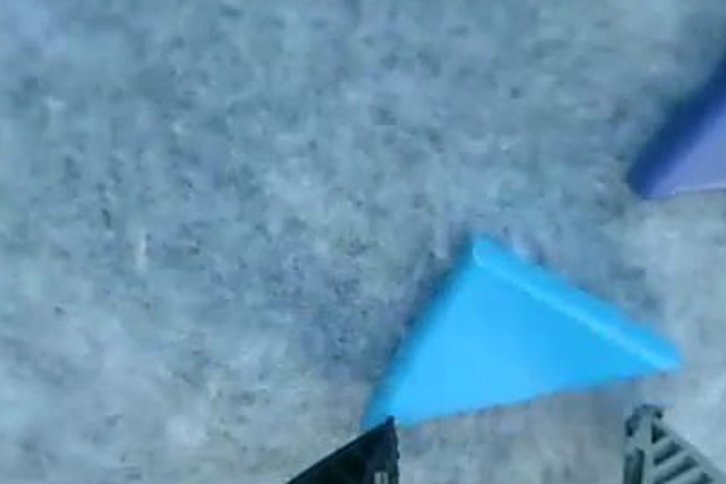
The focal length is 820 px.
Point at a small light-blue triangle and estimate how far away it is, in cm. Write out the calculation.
Location: (511, 339)
Edge pixels: (490, 240), (522, 400)
Apparent span = √((522 - 490)² + (400 - 240)²) = 163 px
Actual span ≈ 2.4 cm
Distance = focal length · actual span / apparent span = 820 · 2.4 / 163 = 12.1 cm
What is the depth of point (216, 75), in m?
0.106
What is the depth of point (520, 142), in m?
0.108
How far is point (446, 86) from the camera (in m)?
0.105
